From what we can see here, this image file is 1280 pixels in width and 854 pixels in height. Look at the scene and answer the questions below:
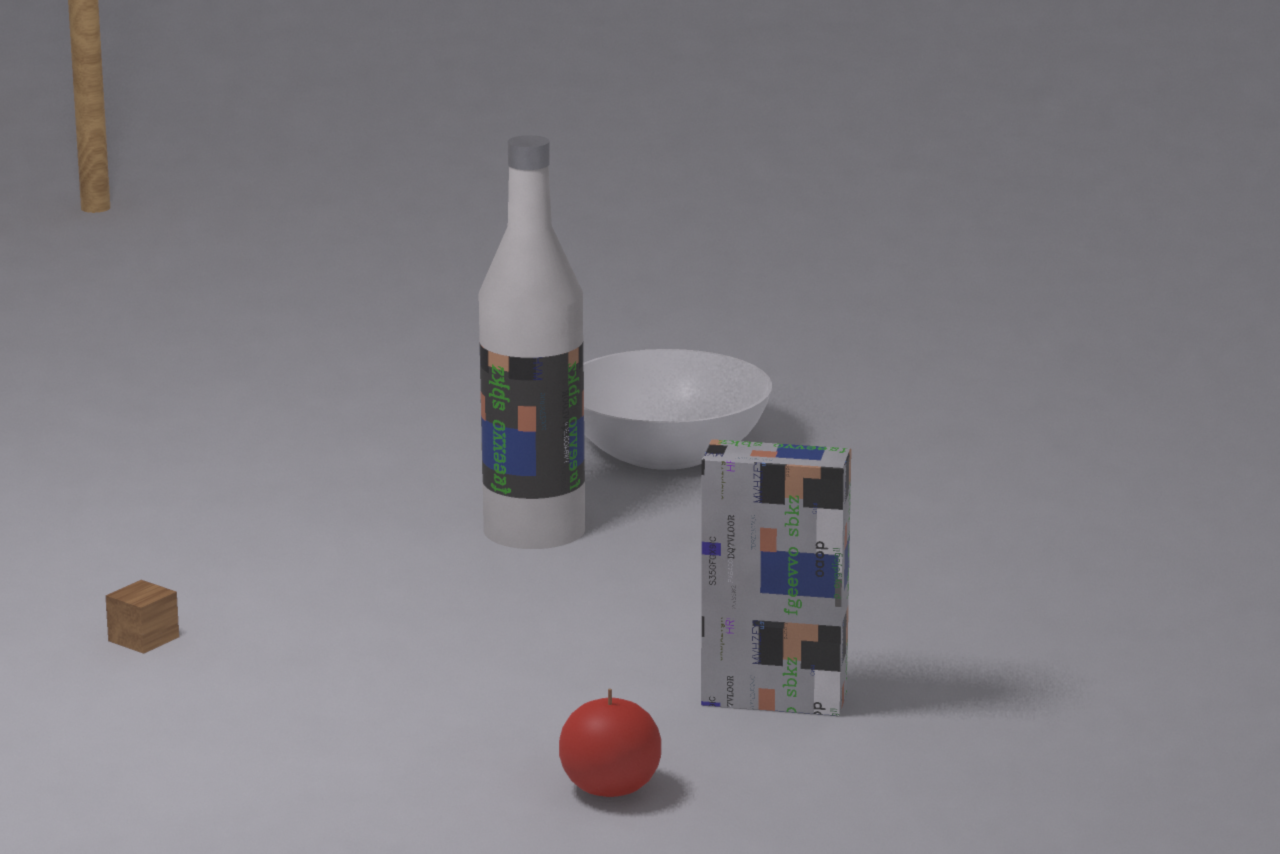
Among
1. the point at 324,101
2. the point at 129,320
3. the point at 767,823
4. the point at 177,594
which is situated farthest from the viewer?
the point at 324,101

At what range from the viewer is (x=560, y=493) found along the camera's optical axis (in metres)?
2.650

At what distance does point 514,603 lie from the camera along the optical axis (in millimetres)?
2567

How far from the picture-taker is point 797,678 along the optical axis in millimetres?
2387

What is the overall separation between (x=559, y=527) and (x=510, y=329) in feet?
0.522

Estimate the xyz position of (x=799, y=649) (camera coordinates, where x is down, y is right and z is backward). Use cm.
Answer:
(14.7, 10.5, -237.9)

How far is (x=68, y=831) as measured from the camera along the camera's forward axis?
224.3 centimetres

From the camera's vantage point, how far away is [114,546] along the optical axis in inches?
105.02

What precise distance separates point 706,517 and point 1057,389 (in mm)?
687

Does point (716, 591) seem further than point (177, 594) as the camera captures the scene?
No

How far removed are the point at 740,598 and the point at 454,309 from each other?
0.850m

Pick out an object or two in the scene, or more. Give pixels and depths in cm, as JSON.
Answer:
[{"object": "box", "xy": [775, 576], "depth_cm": 236.4}, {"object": "bowl", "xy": [670, 395], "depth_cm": 289.2}]

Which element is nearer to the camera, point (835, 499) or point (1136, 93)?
point (835, 499)

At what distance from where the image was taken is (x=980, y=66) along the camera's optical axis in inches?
153.77

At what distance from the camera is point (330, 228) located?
3.381 metres

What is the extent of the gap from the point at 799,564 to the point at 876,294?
871 mm

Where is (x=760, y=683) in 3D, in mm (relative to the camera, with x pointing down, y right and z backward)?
(170, 80, -2393)

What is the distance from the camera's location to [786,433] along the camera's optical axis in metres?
2.879
